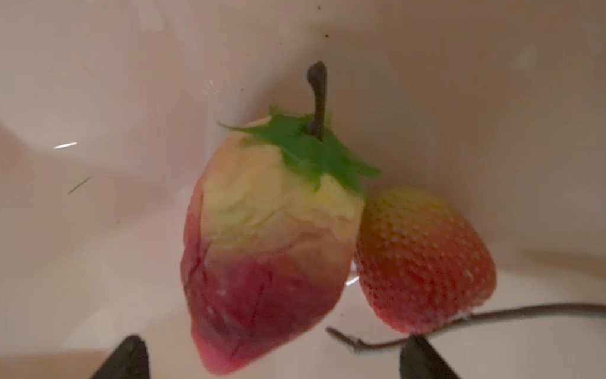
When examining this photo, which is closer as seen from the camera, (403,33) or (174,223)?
(403,33)

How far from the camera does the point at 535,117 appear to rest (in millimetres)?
112

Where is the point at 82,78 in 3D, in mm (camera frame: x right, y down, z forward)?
(-67, -32, 112)

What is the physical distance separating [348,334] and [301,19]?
104 mm

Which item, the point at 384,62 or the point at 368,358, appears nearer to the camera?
the point at 384,62

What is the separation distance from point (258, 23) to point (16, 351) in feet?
0.38

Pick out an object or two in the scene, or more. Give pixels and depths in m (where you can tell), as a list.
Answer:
- plate (2, 62): 0.102 m
- smaller strawberry (424, 261): 0.115 m
- loose stem (554, 310)
- larger strawberry (264, 255): 0.100 m

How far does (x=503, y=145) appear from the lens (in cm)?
11.9

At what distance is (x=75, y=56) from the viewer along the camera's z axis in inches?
4.24

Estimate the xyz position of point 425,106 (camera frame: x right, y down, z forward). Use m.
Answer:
(0.036, -0.024, 0.120)

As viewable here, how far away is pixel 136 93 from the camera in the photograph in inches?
4.65

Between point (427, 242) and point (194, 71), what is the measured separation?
0.08 m

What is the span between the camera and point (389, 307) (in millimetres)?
122

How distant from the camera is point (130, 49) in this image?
0.362 feet

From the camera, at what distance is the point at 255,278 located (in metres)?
0.10

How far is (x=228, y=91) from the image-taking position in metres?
0.12

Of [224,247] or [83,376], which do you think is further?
[83,376]

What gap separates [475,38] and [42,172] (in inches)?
5.21
